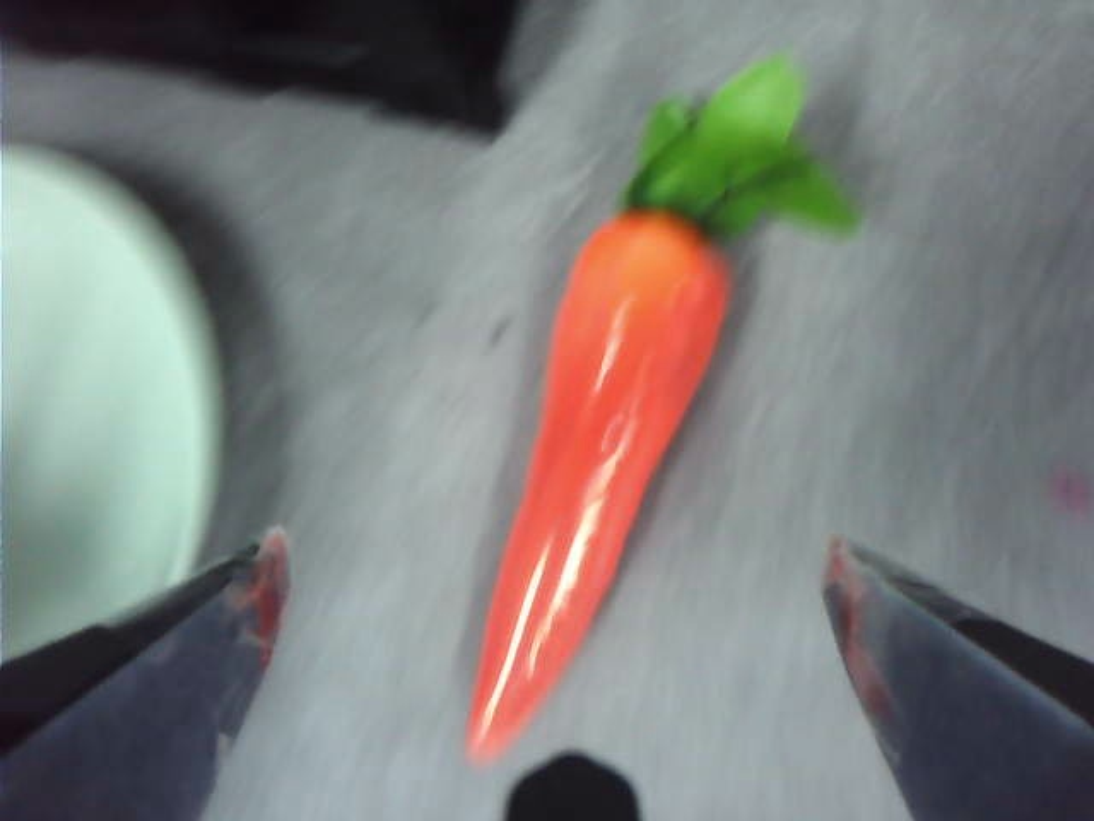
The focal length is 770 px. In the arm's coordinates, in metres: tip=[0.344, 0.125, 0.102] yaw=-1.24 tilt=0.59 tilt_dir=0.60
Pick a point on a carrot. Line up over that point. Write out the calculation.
Carrot: at (609, 447)
Going straight down, the gripper lands at: (603, 558)
Error right in the picture ≈ 0.002 m
Error up in the picture ≈ 0.028 m
Picture right, in the arm's axes = (cos(yaw), sin(yaw)) = (cos(-1.24), sin(-1.24)) = (0.325, -0.946)
Picture up, in the arm's axes = (-sin(yaw), cos(yaw)) = (0.946, 0.325)
Move = error right × picture right + error up × picture up = 0.002 × (0.325, -0.946) + 0.028 × (0.946, 0.325) = (0.027, 0.007) m
Goal = tip + move = (0.344, 0.125) + (0.027, 0.007) = (0.371, 0.132) m
Distance to move = √(0.027² + 0.007²) = 0.028 m
Lined up before moving (within 0.02 m)? 0.028 ≥ 0.02, so no
